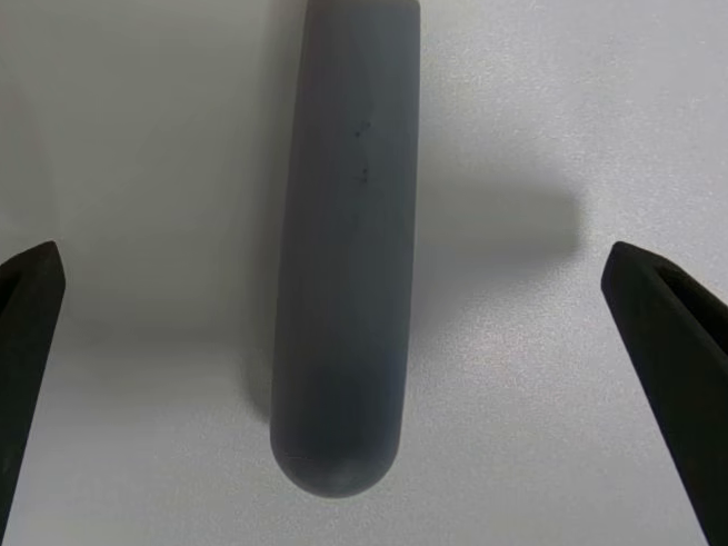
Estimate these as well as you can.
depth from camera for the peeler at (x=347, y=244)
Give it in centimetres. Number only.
11.4

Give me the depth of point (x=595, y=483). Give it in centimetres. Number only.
16.1

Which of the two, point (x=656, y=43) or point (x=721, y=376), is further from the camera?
point (x=656, y=43)

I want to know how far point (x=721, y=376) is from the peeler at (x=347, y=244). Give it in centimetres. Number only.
5.4

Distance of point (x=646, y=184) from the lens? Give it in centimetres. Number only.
14.2

